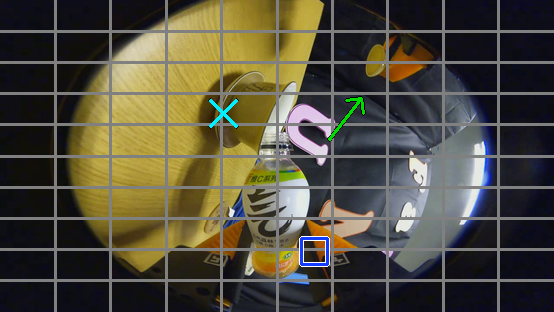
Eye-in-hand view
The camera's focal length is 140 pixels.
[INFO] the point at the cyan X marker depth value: 8 cm
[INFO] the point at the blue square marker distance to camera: 8 cm
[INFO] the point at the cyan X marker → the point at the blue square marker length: 12 cm
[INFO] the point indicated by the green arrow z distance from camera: 72 cm
